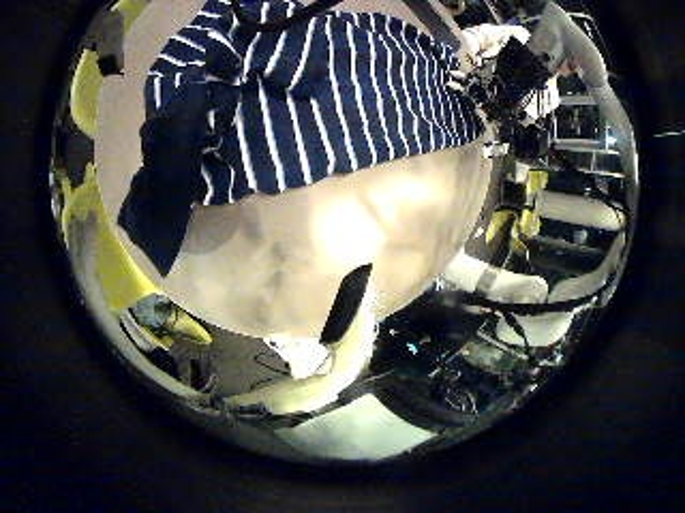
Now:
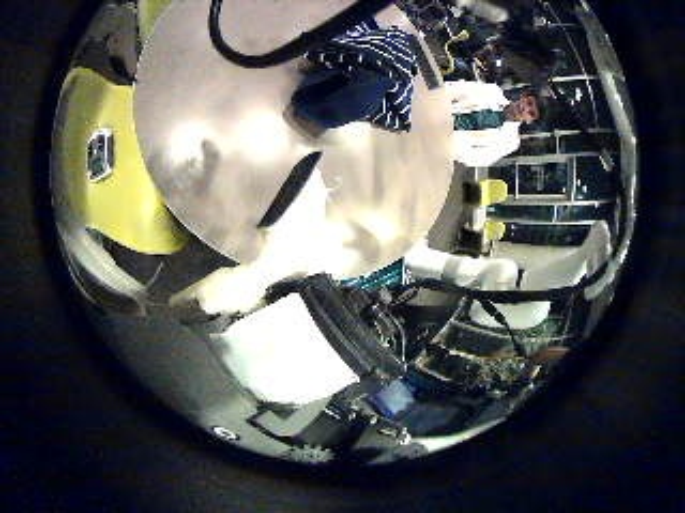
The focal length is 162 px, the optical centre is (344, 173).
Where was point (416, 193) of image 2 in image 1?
[447, 218]
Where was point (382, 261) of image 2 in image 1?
[407, 299]
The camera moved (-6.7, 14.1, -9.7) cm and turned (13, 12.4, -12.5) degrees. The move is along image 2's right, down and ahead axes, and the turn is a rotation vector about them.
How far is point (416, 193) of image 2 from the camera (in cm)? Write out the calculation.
In image 1: (447, 218)
Lens distortion: too large to triangulate
Depth by eye ≈ 38.3 cm
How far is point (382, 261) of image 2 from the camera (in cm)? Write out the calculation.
In image 1: (407, 299)
Lens distortion: too large to triangulate
Depth by eye ≈ 30.7 cm
